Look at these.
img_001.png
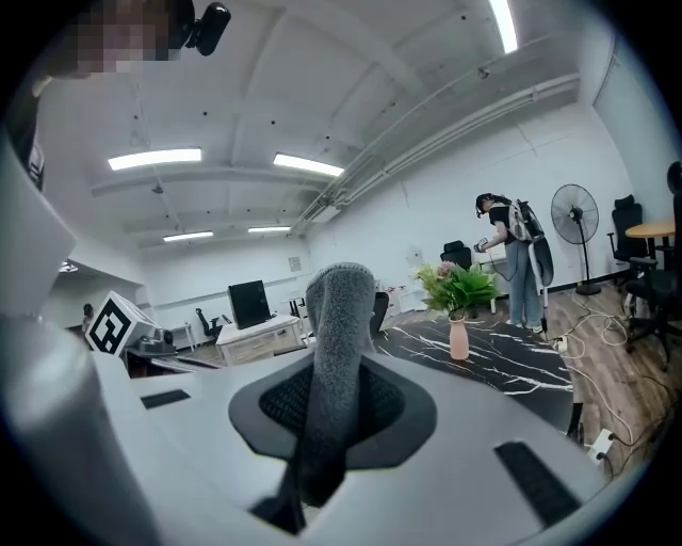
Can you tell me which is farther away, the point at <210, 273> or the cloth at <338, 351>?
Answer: point at <210, 273>
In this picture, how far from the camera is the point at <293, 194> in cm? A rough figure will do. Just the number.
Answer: 378
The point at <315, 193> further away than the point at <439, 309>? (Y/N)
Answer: Y
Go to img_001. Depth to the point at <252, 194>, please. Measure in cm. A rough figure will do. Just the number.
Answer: 326
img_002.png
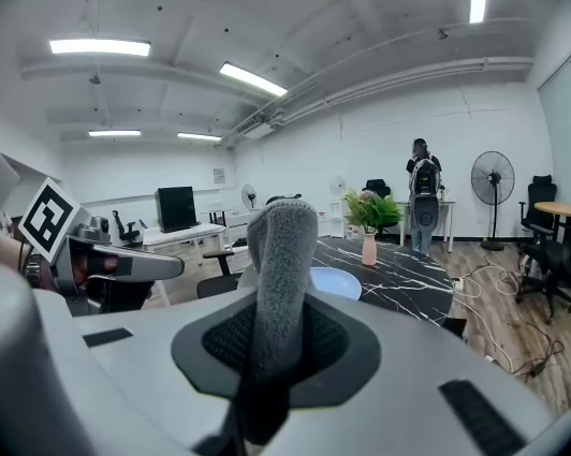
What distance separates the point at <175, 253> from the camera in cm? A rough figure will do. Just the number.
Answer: 317
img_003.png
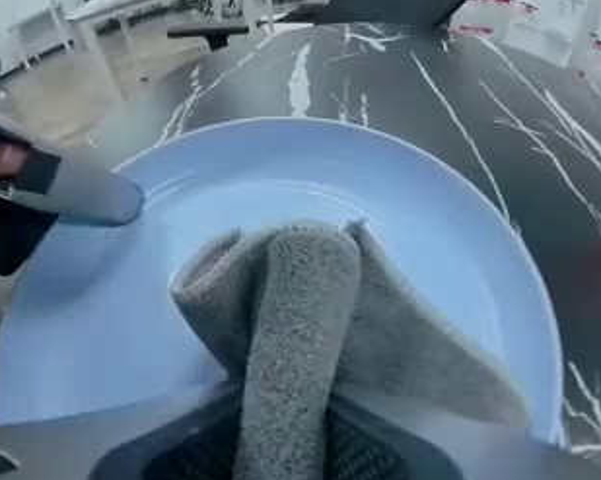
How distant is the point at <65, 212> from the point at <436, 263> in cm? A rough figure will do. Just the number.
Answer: 19
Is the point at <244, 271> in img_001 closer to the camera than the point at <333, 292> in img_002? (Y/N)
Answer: N
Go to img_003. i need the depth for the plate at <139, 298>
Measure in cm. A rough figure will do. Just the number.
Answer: 14
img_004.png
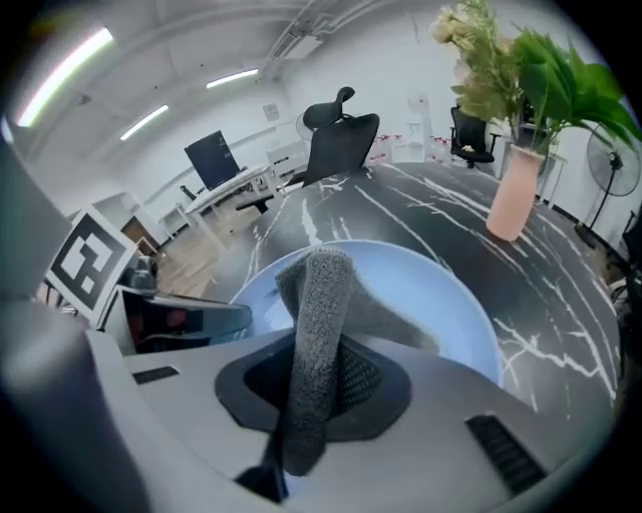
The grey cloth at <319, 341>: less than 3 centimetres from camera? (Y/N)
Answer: N
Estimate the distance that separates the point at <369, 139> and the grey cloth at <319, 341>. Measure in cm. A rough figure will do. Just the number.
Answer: 66
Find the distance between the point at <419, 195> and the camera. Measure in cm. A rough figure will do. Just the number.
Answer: 27
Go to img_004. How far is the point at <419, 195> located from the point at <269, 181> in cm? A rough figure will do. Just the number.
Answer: 133
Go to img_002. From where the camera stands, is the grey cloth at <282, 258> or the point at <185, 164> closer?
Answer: grey cloth at <282, 258>
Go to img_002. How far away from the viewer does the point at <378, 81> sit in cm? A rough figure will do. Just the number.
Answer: 176
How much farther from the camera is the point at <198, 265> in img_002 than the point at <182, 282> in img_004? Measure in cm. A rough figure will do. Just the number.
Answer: 87
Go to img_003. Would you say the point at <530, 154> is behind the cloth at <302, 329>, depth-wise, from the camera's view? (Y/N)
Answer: Y
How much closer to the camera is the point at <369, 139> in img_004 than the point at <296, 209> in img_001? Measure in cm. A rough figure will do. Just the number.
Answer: 405
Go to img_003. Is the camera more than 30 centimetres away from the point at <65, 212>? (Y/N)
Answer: N
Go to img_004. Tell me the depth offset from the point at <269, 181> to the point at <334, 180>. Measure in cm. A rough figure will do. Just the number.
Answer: -83
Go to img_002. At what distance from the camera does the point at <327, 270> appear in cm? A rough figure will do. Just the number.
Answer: 57
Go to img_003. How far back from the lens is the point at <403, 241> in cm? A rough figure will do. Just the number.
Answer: 16
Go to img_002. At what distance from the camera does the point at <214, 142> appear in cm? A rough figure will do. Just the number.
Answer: 463
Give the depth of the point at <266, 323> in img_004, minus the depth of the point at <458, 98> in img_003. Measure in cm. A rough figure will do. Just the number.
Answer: -10
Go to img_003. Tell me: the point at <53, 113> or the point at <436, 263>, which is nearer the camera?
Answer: point at <436, 263>
